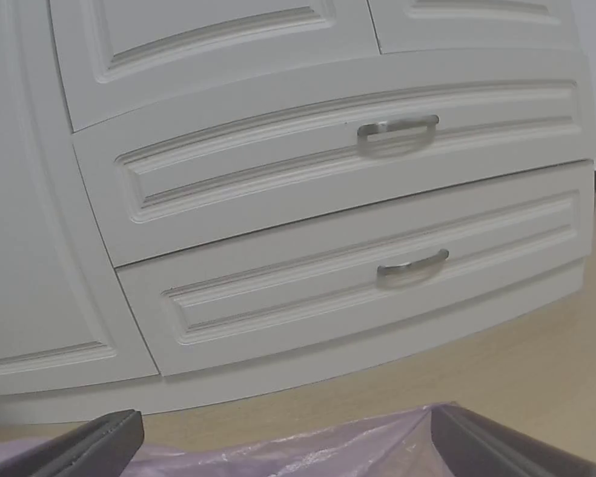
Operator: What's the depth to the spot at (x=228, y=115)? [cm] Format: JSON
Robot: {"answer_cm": 35.0}
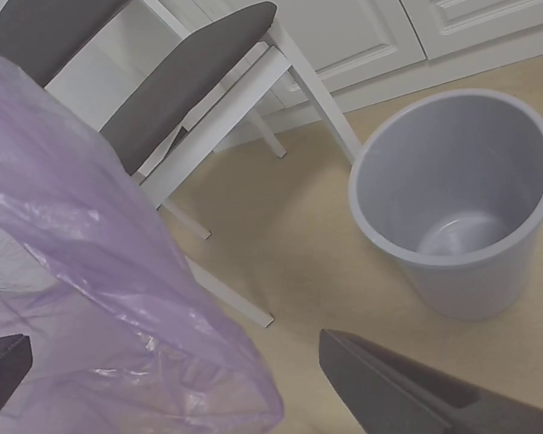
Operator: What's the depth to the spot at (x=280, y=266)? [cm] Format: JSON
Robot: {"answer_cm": 70.0}
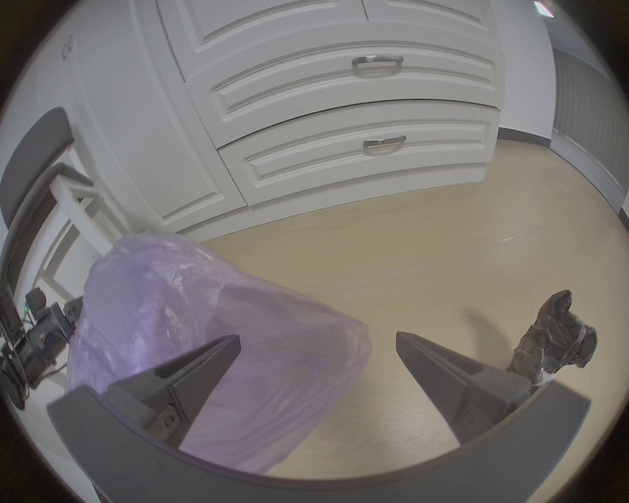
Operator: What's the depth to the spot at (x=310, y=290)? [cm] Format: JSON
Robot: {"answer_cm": 33.4}
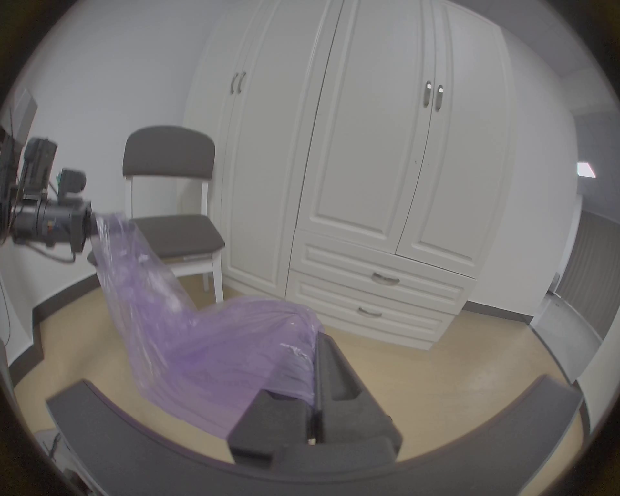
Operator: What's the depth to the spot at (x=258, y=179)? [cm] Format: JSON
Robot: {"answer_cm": 64.9}
